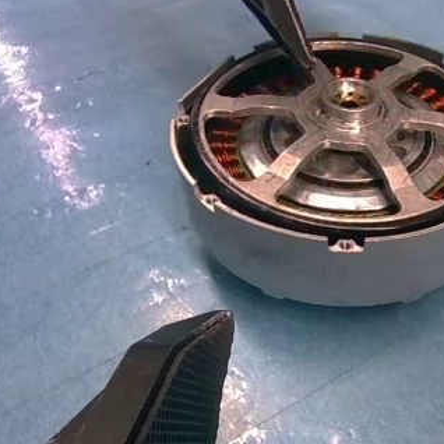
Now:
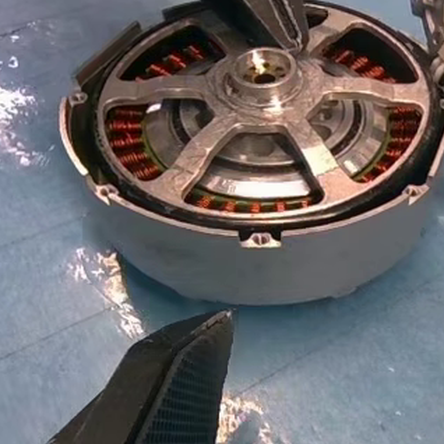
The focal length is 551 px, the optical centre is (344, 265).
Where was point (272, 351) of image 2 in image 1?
[339, 354]
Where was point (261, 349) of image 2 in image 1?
[329, 353]
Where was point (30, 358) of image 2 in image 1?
hidden
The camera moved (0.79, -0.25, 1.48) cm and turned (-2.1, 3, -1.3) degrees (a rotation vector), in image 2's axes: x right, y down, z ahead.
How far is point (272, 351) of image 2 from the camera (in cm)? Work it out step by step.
In image 1: (339, 354)
Lens distortion: small
Without the rotation = (339, 354) rotated by (2.1, -3, 1.3) degrees = (308, 333)
Shift in x = 308 − 272 = 36 px
Pixels from centre = 308 − 344 = -36 px
Depth = (focal length × move right − pixels from centre × move ahead) ÷ shift = (551 × 0.79 − (-36) × 1.48) ÷ 36 = (435.29 − (-53.28)) ÷ 36 = 488.57 ÷ 36 = 13.6 cm
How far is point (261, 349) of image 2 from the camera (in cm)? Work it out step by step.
In image 1: (329, 353)
Lens distortion: small
Without the rotation = (329, 353) rotated by (2.1, -3, 1.3) degrees = (298, 332)
Shift in x = 298 − 261 = 37 px
Pixels from centre = 298 − 344 = -46 px
Depth = (focal length × move right − pixels from centre × move ahead) ÷ shift = (551 × 0.79 − (-46) × 1.48) ÷ 37 = (435.29 − (-68.08)) ÷ 37 = 503.37 ÷ 37 = 13.6 cm
